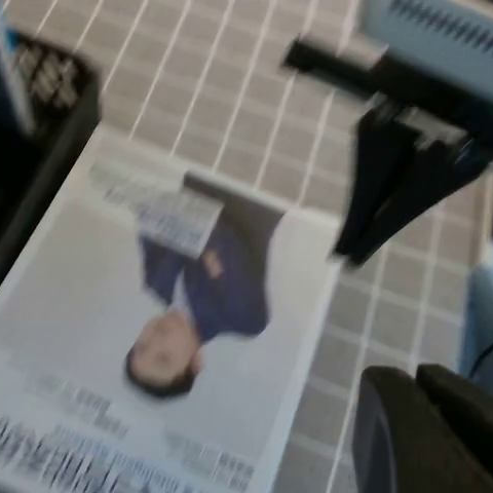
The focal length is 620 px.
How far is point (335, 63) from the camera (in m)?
0.308
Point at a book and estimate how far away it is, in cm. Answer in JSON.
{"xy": [137, 358], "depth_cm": 44.3}
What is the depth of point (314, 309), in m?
0.471
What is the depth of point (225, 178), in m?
0.517
